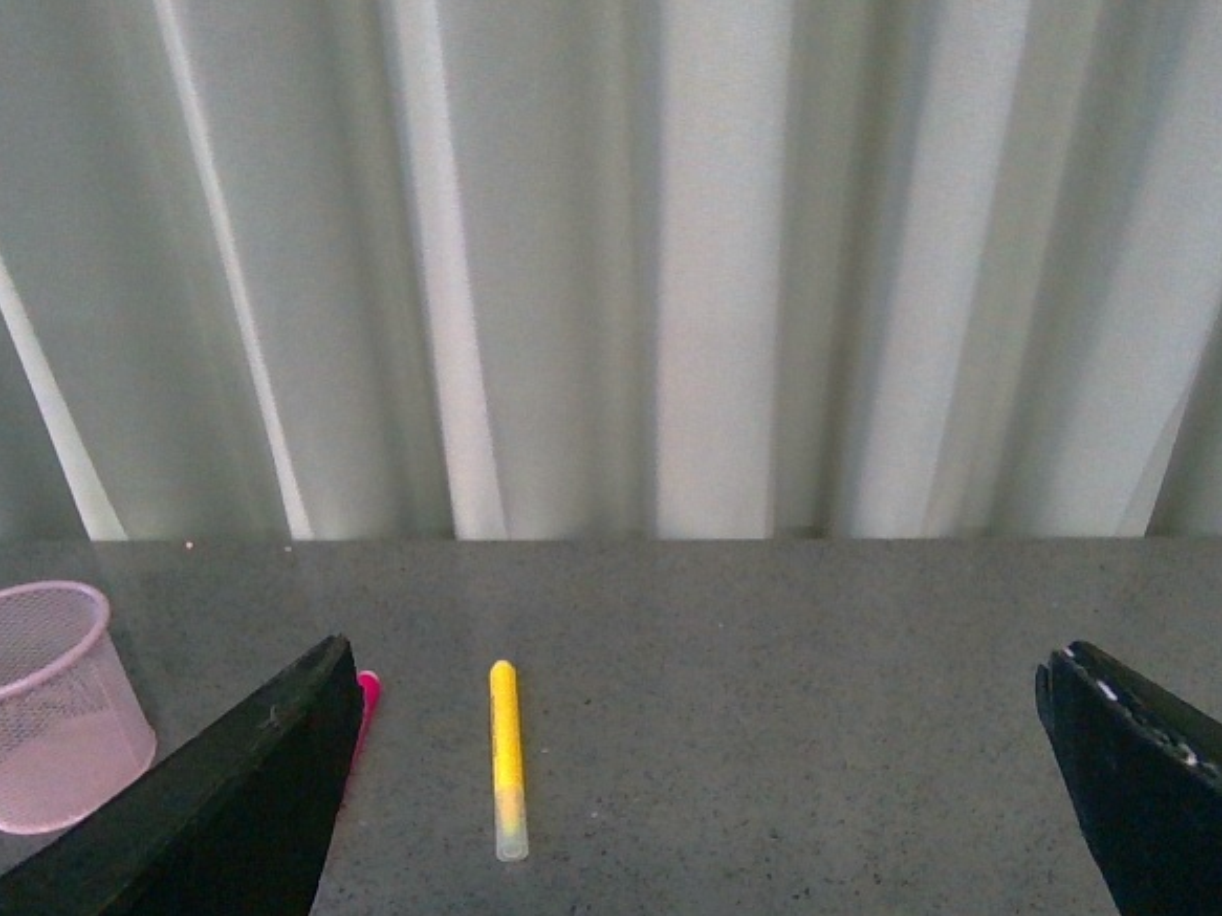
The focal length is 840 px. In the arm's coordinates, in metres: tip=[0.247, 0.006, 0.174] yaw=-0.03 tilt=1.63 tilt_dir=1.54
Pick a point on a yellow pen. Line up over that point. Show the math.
Yellow pen: pixel (508, 766)
Where the gripper would land: below the picture
Error right in the picture ≈ -0.075 m
Error up in the picture ≈ 0.247 m
Picture right, in the arm's axes = (cos(yaw), sin(yaw)) = (cos(-0.03), sin(-0.03)) = (1.000, -0.030)
Picture up, in the arm's axes = (-sin(yaw), cos(yaw)) = (0.030, 1.000)
Move = error right × picture right + error up × picture up = -0.075 × (1.000, -0.030) + 0.247 × (0.030, 1.000) = (-0.068, 0.249) m
Goal = tip + move = (0.247, 0.006) + (-0.068, 0.249) = (0.179, 0.255) m
Distance to move = √((-0.068)² + 0.249²) = 0.258 m
Lined up before moving (within 0.02 m)? 0.258 ≥ 0.02, so no
